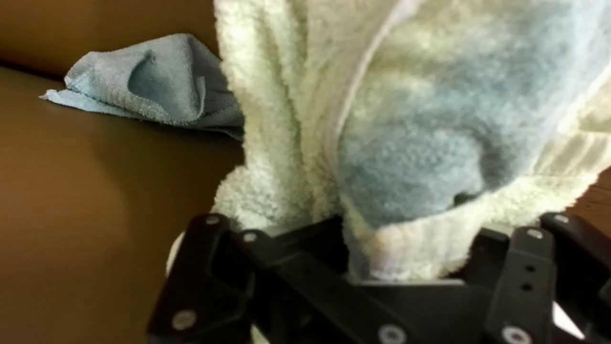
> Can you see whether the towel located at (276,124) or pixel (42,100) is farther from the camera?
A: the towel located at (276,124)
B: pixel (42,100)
B: pixel (42,100)
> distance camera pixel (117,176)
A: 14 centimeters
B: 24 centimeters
B: 24 centimeters
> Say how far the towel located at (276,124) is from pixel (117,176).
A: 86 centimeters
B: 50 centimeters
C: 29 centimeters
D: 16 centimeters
D: 16 centimeters
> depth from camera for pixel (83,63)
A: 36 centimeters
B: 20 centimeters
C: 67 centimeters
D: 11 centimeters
A: 36 centimeters
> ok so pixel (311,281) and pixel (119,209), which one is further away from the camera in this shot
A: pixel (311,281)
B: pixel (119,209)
B: pixel (119,209)
